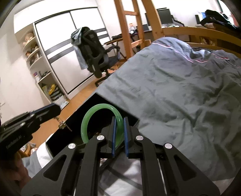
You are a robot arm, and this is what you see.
> In terms of depth, which comes first from the camera: the point at (x=128, y=70) or the point at (x=74, y=149)?
The point at (x=74, y=149) is closest.
> Would the point at (x=135, y=36) be farther from the viewpoint than the point at (x=90, y=159)? Yes or no?
yes
> If you stretched a string from the point at (x=128, y=70) straight to the point at (x=197, y=75), how long would it be in cm? No need to be exact.
It comes to 27 cm.
> Give the depth of the point at (x=197, y=75) relative to the camera. Report lengths in cm. No need to be exact.
The depth is 25 cm.
> Depth of the point at (x=112, y=45) from the viewer in cm? No need to be exact.
Close to 205 cm.
